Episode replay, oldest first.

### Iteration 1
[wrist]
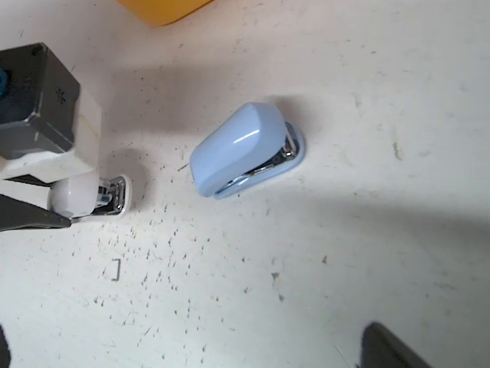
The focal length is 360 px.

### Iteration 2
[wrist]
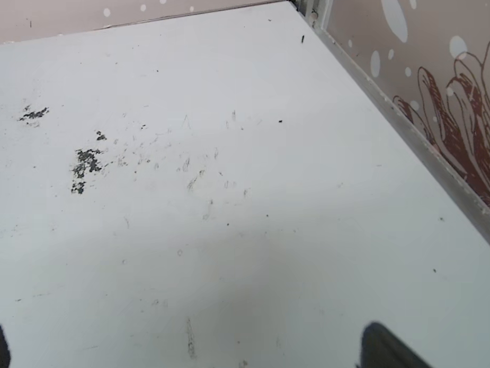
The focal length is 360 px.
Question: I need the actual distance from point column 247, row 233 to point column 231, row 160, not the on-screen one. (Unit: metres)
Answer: approx 0.067 m

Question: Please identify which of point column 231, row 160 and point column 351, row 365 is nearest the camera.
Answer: That's point column 351, row 365.

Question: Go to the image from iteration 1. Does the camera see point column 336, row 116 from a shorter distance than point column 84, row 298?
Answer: yes

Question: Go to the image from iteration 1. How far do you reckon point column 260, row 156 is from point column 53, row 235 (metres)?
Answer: roughly 0.193 m

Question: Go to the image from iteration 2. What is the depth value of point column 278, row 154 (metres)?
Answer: 0.323 m from the camera.

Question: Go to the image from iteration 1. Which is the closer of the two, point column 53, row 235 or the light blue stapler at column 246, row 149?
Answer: I'd say the light blue stapler at column 246, row 149.

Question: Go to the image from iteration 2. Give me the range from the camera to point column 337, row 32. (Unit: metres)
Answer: It's about 0.507 m away.

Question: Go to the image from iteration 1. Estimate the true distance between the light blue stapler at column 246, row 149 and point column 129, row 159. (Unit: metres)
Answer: It's about 0.118 m.

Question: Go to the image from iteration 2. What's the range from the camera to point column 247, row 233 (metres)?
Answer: That's 0.276 m.

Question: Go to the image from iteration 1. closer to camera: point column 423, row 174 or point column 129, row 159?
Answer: Point column 423, row 174 is closer to the camera.

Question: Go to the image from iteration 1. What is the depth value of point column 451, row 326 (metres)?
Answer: Roughly 0.158 m from the viewpoint.

